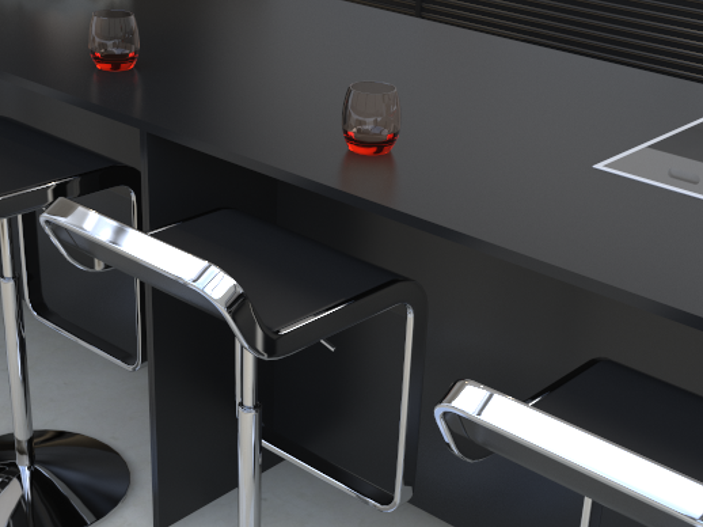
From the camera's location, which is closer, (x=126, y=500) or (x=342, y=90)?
(x=342, y=90)

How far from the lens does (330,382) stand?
243 cm

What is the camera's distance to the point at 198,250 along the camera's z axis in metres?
1.86

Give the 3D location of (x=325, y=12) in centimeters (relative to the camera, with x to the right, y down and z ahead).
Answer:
(-6, -60, 289)

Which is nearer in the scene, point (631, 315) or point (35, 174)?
point (631, 315)

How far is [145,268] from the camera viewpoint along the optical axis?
66.1 inches

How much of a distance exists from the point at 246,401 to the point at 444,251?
46cm

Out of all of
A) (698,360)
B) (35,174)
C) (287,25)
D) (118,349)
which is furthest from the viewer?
(287,25)

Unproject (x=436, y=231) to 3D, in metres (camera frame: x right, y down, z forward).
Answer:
(0.12, -0.04, 1.70)

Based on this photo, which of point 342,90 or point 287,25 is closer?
point 342,90

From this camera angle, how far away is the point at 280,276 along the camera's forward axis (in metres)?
1.79

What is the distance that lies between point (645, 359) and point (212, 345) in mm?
870

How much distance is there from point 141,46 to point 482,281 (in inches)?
36.5

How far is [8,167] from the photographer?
7.08 ft

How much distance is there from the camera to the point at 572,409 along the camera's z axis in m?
1.47

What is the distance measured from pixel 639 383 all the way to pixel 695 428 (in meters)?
0.11

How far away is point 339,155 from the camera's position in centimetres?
195

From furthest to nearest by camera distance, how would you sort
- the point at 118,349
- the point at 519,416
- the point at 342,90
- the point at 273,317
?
1. the point at 118,349
2. the point at 342,90
3. the point at 273,317
4. the point at 519,416

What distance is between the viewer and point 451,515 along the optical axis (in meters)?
2.31

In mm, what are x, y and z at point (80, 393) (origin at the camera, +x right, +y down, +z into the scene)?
(-649, 311, 2896)

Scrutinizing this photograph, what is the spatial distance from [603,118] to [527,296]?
393 mm

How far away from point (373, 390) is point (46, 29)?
1.06m

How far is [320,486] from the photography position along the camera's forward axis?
101 inches
